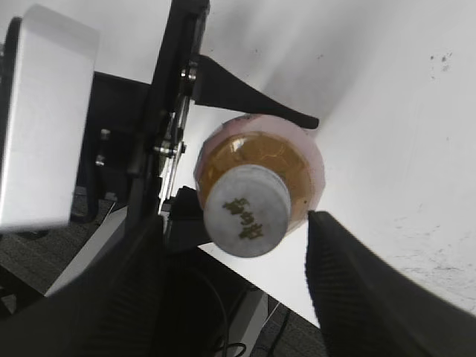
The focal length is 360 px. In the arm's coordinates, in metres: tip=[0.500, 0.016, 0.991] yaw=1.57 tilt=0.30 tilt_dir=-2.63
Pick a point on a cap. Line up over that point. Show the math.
Cap: pixel (245, 210)
Going straight down, the gripper lands at: (236, 240)
Offset right in the picture ≈ 0.003 m
Offset up in the picture ≈ 0.010 m
Picture right, in the arm's axes = (cos(yaw), sin(yaw)) = (cos(1.57), sin(1.57)) = (0.001, 1.000)
Picture up, in the arm's axes = (-sin(yaw), cos(yaw)) = (-1.000, 0.001)
Move = offset right · picture right + offset up · picture up = 0.003 · (0.001, 1.000) + 0.010 · (-1.000, 0.001) = (-0.010, 0.003) m
Target = tip + move = (0.500, 0.016) + (-0.010, 0.003) = (0.490, 0.019) m
Length of the move = √((-0.010)² + 0.003²) = 0.010 m
Lined up to begin with (within 0.02 m)? 0.010 < 0.02, so yes
